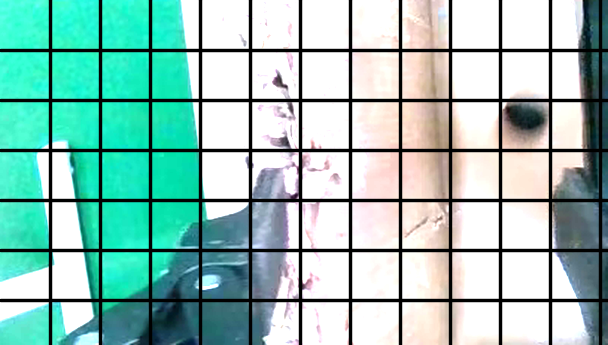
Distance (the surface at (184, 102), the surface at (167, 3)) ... 5.9 cm
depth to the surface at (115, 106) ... 42.9 cm
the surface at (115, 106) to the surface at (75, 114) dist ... 3.3 cm
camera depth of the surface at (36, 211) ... 47.7 cm
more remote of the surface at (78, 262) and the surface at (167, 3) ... The surface at (78, 262)
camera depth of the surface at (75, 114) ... 44.4 cm
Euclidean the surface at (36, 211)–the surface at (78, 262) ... 4.9 cm
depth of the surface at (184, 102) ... 40.7 cm
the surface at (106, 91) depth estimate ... 42.9 cm
